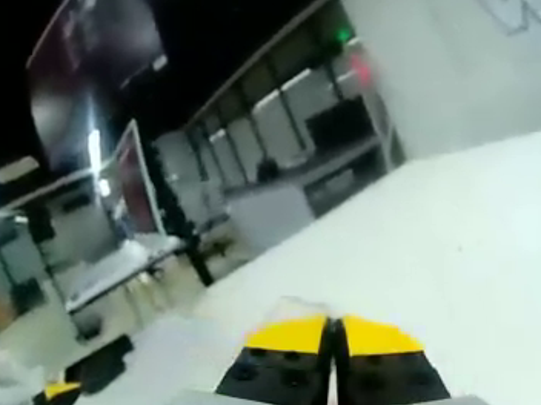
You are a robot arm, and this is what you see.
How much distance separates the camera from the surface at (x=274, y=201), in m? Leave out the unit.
2.522
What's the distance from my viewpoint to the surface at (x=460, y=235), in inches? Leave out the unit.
16.5
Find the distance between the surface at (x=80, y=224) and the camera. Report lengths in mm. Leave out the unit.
4101
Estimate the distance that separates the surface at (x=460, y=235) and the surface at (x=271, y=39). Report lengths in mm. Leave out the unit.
4249
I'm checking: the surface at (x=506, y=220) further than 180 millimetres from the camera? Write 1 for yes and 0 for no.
1
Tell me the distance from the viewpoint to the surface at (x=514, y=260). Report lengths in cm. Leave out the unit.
29.3
